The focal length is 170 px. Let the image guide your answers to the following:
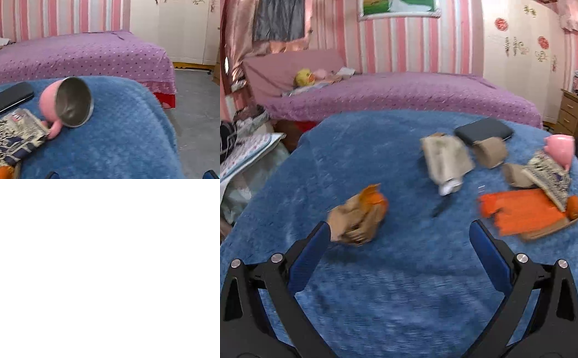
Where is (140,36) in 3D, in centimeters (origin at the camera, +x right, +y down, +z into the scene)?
(38.9, -73.7, 227.2)

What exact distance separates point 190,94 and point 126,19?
1.599 metres

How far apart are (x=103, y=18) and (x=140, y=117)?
2.735 m

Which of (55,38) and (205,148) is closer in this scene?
(205,148)

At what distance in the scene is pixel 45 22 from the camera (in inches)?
104.04

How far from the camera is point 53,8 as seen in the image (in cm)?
256.9

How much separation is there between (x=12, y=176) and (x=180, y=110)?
1328 mm

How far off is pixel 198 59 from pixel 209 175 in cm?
273.8

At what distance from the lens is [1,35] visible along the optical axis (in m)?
2.594

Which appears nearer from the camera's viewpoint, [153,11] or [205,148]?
[205,148]

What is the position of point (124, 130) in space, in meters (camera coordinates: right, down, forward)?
(0.020, 0.060, 0.245)

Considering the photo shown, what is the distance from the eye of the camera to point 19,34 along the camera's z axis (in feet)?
8.706

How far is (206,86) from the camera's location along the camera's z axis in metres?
1.809

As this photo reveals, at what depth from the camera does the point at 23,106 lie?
13.51 inches

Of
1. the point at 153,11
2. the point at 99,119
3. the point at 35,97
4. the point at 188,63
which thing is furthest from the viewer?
the point at 188,63

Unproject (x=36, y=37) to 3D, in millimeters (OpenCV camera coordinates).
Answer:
(-1275, -930, 2716)

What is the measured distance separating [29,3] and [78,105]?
9.762ft

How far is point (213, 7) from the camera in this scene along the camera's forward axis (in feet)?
6.953

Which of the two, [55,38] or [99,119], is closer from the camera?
[99,119]

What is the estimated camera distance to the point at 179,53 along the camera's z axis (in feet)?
7.845

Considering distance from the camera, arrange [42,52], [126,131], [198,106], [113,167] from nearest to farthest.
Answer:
1. [113,167]
2. [126,131]
3. [42,52]
4. [198,106]

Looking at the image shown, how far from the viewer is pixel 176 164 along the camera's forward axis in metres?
0.199

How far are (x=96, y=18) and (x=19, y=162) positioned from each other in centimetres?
282.4
